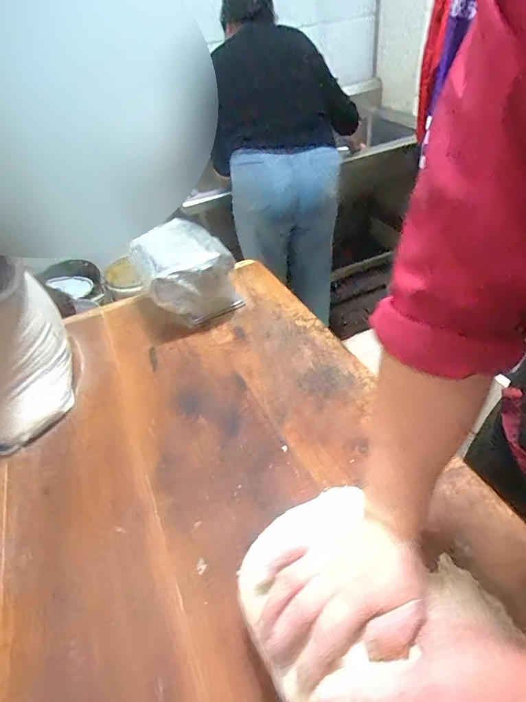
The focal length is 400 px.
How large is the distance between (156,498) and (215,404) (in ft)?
0.586

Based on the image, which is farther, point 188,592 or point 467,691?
point 188,592

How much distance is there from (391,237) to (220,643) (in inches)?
69.96

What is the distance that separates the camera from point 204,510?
539mm

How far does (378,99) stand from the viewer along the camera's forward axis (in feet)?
6.675

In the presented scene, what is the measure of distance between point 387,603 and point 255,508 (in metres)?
0.232

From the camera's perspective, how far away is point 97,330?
0.888 meters

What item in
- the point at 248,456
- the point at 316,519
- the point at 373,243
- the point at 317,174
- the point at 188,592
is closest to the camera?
the point at 316,519

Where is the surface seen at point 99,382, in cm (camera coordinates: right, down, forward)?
(-30.9, 6.1, 76.0)

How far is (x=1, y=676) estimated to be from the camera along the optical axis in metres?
0.420

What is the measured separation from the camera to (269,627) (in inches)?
13.64

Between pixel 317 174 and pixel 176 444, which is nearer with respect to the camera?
pixel 176 444

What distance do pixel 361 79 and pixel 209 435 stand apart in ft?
6.670

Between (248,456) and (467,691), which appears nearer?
(467,691)

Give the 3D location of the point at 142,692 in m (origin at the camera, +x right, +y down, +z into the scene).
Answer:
(-0.125, 0.353, 0.415)

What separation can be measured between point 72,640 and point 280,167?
3.952 ft

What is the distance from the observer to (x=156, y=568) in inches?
19.58

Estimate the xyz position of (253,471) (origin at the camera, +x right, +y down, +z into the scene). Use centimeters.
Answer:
(-1.4, 17.5, 58.4)

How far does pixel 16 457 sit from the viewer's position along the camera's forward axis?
0.634m

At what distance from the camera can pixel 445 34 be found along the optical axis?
1.098 m

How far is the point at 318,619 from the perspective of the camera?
0.333m

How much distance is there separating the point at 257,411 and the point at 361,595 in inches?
13.94

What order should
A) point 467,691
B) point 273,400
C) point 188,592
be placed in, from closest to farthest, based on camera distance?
1. point 467,691
2. point 188,592
3. point 273,400
